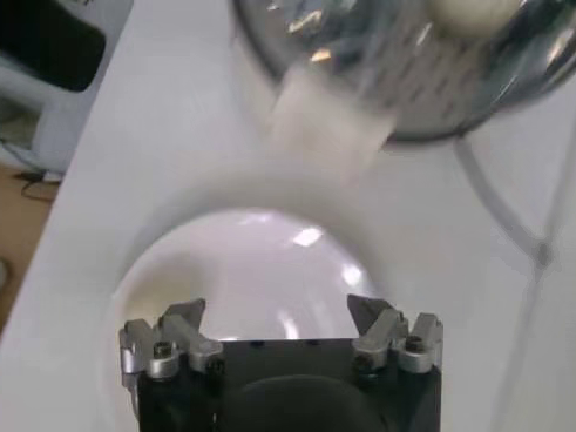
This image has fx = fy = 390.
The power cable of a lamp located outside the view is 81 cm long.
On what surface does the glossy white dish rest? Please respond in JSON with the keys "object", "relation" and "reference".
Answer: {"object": "glossy white dish", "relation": "on", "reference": "white tabletop"}
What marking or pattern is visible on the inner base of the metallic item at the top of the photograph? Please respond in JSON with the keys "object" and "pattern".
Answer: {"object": "inner base of the metallic item", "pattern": "many small holes"}
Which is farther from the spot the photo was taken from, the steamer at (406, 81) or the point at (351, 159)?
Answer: steamer at (406, 81)
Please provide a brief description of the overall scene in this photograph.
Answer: The photograph looks down on a white tabletop, with a black and grey two-fingered gripper at the bottom edge. A shiny white dish lies just beyond the gripper, and part of a metallic vessel holding a pale, rounded item is visible at the top. The image is somewhat blurred, and a brown floor can be seen at the left edge.
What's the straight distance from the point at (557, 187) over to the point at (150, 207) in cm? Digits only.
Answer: 52.4
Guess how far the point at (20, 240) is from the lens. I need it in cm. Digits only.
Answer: 107.4
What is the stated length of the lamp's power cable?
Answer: 81 cm
